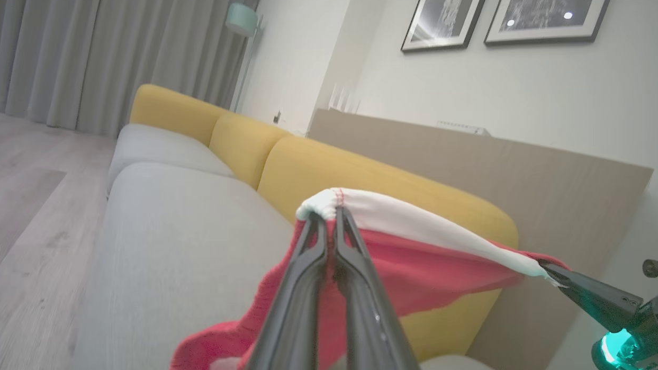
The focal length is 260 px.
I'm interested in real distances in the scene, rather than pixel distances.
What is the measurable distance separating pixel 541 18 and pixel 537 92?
33.8cm

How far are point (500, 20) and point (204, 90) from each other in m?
2.992

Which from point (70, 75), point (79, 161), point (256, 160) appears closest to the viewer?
point (256, 160)

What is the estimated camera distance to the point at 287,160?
1258mm

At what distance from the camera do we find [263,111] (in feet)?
7.910

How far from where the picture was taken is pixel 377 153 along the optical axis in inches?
49.28

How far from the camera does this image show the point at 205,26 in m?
2.914

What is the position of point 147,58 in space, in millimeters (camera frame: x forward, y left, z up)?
(2705, 1904, 1335)

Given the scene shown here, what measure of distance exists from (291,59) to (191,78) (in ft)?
5.019

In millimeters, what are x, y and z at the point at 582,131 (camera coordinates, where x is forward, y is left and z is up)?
(852, -862, 183)

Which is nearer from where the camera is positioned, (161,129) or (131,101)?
(161,129)

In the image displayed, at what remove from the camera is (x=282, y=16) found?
2.481 meters

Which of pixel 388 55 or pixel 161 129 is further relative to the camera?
pixel 161 129

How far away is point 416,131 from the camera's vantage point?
1104mm

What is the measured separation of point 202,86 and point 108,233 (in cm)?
295.1

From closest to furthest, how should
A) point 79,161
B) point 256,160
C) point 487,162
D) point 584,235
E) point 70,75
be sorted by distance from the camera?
point 584,235
point 487,162
point 256,160
point 79,161
point 70,75

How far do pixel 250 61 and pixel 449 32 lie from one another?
228.6cm

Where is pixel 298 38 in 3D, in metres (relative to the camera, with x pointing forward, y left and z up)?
(2.137, 0.244, 1.195)

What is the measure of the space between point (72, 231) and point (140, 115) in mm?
1418

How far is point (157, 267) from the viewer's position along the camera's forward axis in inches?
18.53

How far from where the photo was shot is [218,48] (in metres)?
3.059

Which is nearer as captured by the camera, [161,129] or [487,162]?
[487,162]

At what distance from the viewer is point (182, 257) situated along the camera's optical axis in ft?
1.700
